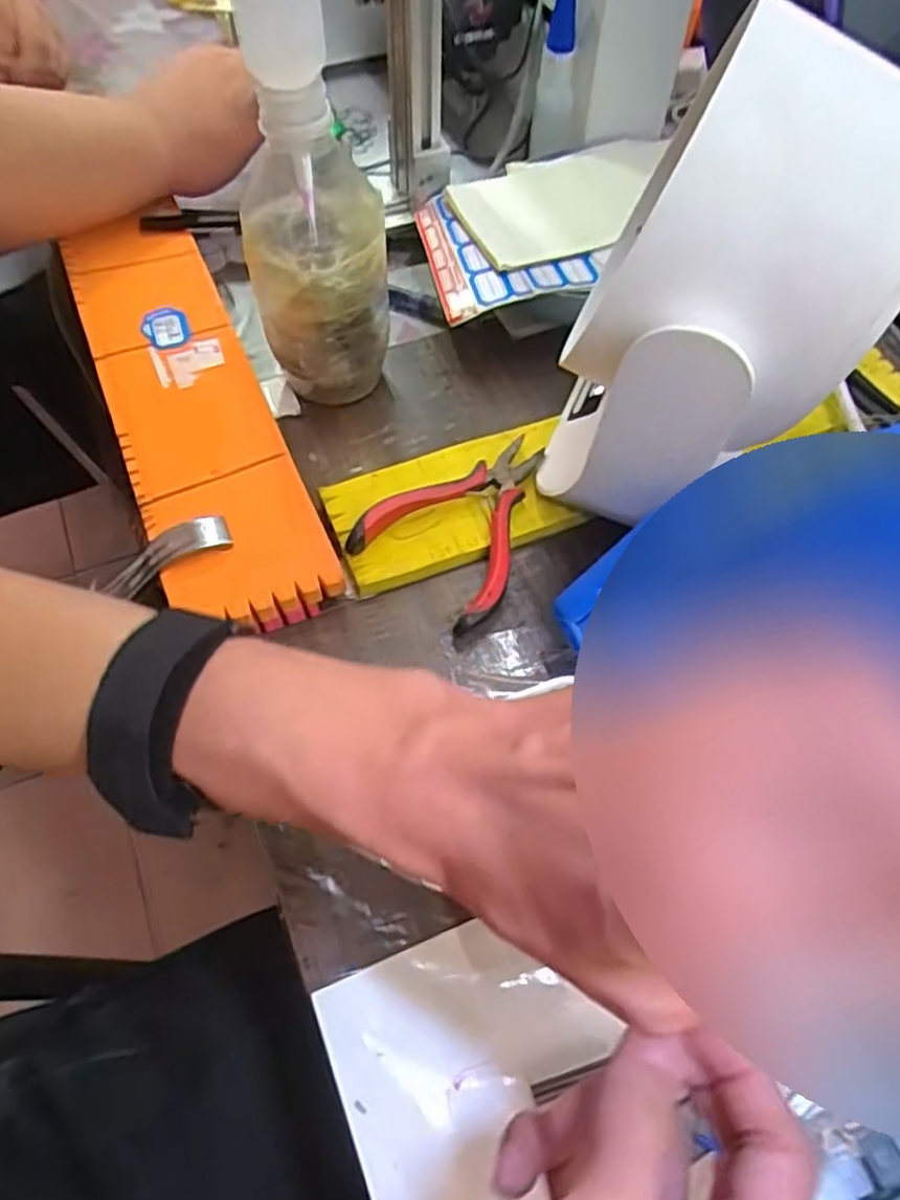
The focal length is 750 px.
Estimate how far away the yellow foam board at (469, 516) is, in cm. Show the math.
Edge pixels: (320, 497), (559, 420)
Actual size parallel to the image plane: about 13.4 cm
Size in the image = sqrt((559 - 320)^2 + (497 - 420)^2) = 251 px
Depth = focal length * actual size / size in the image = 750 * 13.4 / 251 = 40.0 cm
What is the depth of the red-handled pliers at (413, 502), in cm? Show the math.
Edge pixels: (344, 551), (544, 450)
Actual size parallel to the image plane: about 11.4 cm
Size in the image = sqrt((544 - 344)^2 + (551 - 450)^2) = 224 px
Depth = focal length * actual size / size in the image = 750 * 11.4 / 224 = 38.2 cm
